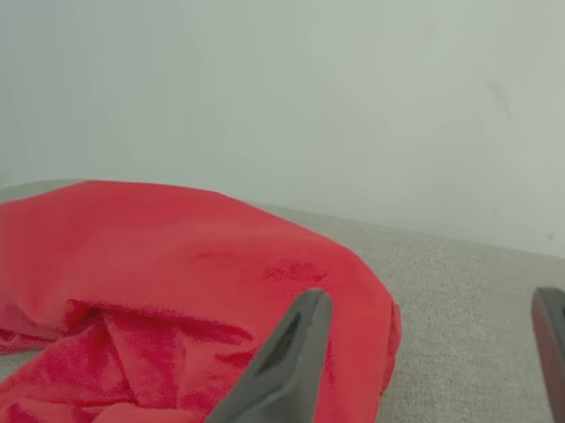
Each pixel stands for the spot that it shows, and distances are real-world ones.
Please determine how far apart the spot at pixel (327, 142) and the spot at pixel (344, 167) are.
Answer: 1.5 inches
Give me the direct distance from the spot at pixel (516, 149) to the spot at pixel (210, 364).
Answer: 21.7 inches
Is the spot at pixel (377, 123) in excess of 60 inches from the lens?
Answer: No
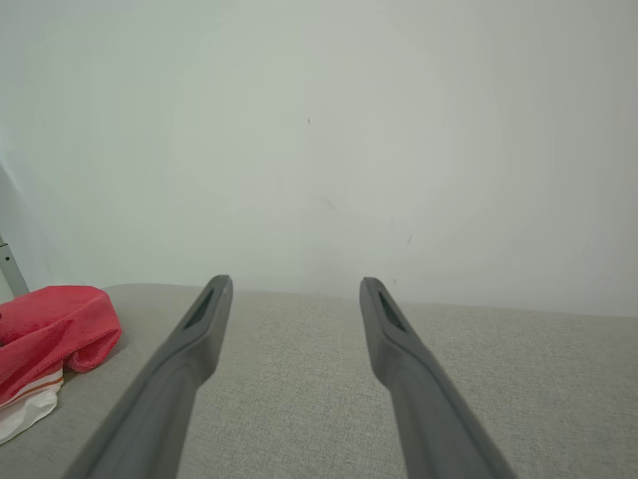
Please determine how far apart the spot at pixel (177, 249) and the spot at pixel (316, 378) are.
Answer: 26.9 inches
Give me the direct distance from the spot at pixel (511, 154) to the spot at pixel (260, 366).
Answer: 20.4 inches
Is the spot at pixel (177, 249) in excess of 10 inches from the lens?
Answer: Yes
